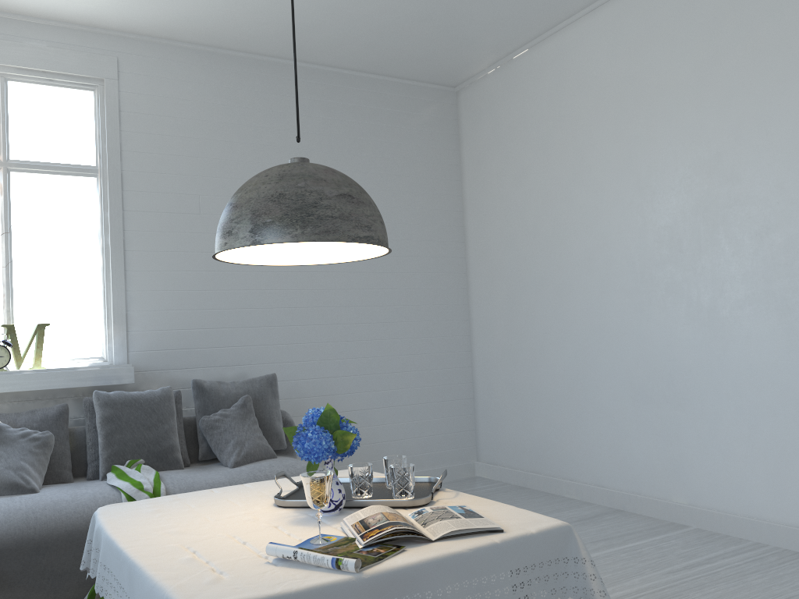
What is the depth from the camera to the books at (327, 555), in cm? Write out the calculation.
Edges: (266, 553), (404, 546)
Actual span parallel to the image plane ≈ 37.0 cm
Span in the image = sqrt((404 - 266)^2 + (553 - 546)^2) = 138 px
Focal length ≈ 690 px
Depth = focal length * actual span / span in the image = 690 * 37.0 / 138 = 185.0 cm
